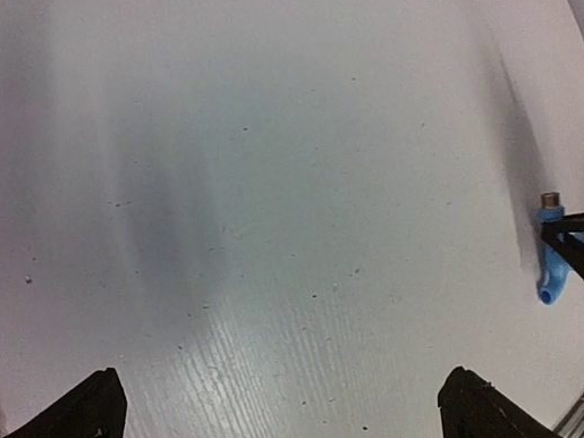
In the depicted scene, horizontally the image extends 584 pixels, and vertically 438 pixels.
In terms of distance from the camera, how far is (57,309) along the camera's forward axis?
0.166 meters

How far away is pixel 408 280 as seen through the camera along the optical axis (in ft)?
0.846

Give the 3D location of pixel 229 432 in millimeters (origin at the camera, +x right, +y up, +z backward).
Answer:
(-35, -123, -198)

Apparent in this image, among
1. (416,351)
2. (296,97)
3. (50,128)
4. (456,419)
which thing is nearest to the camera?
(456,419)

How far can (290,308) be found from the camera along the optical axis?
220 mm

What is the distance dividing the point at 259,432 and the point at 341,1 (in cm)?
29.8

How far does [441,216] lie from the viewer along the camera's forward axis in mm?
276

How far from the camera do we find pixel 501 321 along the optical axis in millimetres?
303

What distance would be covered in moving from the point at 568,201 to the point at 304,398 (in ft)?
1.238

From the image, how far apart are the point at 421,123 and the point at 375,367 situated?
0.179 meters

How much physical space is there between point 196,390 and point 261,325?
5.2 cm

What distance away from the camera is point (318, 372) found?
0.734ft

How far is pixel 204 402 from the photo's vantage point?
0.194 m

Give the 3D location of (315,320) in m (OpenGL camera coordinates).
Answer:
(0.014, -0.061, -0.226)

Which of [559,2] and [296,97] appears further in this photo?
[559,2]

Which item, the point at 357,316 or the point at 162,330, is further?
the point at 357,316

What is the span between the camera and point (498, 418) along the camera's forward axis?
69mm

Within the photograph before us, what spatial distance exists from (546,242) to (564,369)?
17.6 cm

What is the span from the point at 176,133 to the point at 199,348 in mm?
117

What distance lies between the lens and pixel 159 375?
0.185 metres

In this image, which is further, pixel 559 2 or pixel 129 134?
pixel 559 2

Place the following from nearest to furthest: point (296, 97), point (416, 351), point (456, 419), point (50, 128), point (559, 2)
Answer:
point (456, 419), point (50, 128), point (296, 97), point (416, 351), point (559, 2)

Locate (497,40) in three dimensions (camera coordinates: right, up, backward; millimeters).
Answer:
(220, 188, -342)
